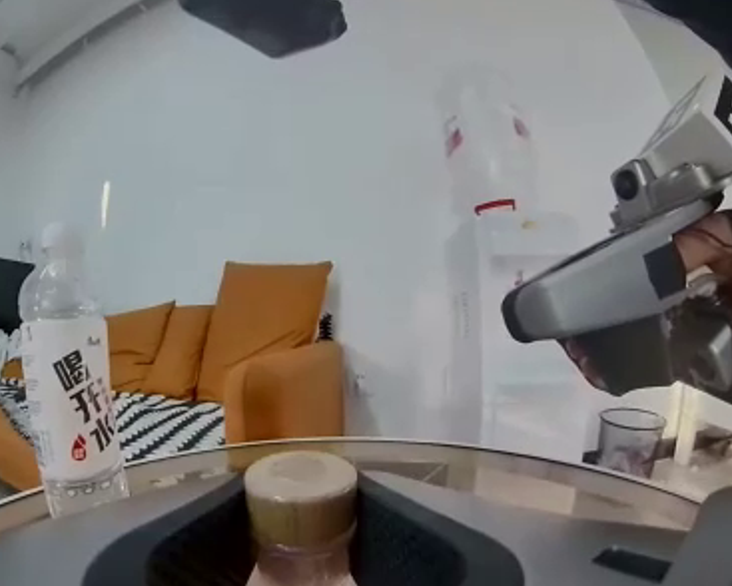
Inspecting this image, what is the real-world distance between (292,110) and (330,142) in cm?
25.2

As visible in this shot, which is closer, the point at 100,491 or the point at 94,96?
the point at 100,491

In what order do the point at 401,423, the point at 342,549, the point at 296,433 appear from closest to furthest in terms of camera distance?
the point at 342,549 < the point at 296,433 < the point at 401,423

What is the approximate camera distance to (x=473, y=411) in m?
1.062

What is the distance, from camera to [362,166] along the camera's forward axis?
3.840 ft

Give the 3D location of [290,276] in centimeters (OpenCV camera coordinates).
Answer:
(-26.3, -6.3, 103.5)

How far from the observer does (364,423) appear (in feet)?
3.531

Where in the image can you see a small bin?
(631, 437)

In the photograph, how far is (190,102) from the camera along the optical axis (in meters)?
1.253

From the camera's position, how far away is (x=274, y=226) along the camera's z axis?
3.814 feet

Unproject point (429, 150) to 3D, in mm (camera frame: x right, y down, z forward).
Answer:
(261, -554, 1163)

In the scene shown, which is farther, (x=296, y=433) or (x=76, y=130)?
(x=76, y=130)

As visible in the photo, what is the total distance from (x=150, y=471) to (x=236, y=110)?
1.501 m

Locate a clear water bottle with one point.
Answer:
(68, 377)

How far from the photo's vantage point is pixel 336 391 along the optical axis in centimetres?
92.7

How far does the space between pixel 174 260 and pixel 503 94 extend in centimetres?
141.5

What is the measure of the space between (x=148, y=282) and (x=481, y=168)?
1411mm

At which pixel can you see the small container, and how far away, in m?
(304, 513), 0.067 m

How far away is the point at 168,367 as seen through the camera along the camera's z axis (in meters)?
0.826

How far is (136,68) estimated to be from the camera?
1316mm

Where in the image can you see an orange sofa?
[236, 355]
